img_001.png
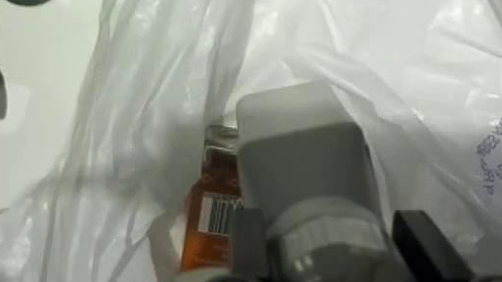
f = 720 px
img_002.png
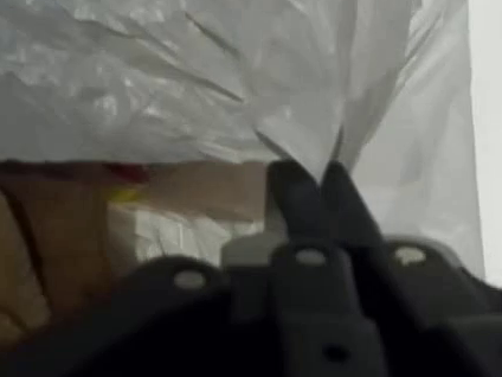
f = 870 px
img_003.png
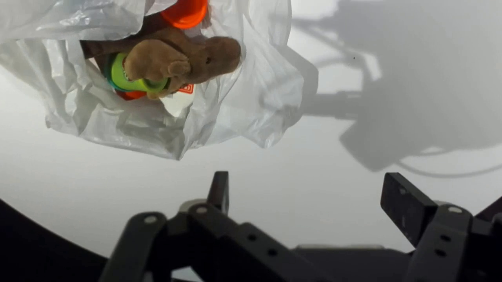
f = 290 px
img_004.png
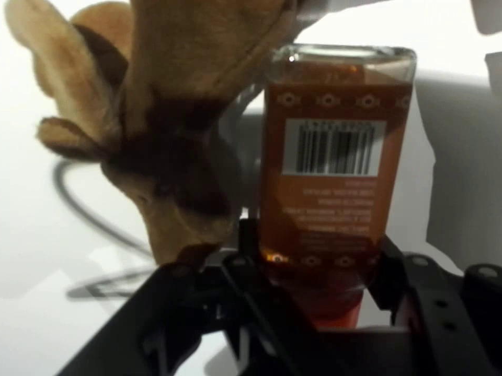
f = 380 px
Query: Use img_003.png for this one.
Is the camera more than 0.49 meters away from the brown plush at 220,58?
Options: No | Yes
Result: No
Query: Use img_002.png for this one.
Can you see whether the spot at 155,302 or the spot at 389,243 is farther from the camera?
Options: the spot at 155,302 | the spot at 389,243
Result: the spot at 389,243
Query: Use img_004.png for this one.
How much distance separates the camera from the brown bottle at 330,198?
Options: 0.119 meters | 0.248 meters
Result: 0.119 meters
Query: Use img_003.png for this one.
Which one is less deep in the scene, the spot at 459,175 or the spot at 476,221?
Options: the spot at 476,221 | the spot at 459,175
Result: the spot at 476,221
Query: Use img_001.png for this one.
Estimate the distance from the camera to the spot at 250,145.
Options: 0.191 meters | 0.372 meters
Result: 0.191 meters
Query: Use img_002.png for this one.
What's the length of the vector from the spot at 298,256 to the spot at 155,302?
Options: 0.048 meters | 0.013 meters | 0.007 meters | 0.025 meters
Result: 0.025 meters
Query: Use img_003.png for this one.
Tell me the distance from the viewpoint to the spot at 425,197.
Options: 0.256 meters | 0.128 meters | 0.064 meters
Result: 0.128 meters
